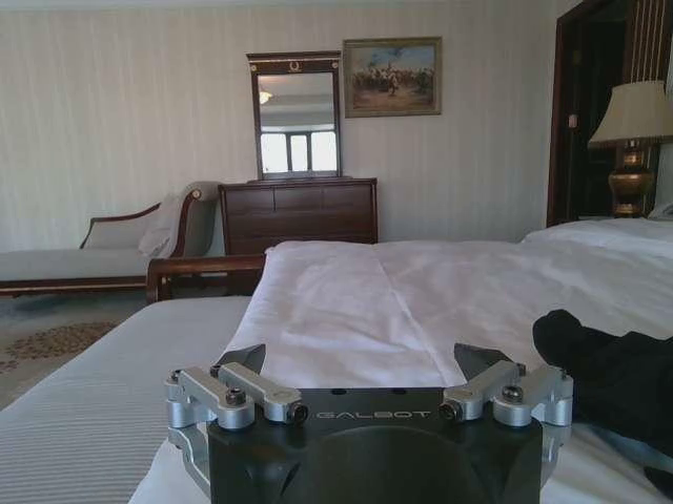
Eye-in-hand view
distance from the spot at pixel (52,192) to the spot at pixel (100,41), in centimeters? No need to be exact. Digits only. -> 126
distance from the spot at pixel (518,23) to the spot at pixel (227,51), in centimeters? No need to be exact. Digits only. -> 234
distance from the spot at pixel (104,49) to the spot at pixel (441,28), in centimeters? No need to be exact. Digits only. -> 264
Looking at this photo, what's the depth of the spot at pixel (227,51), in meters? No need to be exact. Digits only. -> 3.23
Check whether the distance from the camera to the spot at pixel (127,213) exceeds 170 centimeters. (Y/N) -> Y
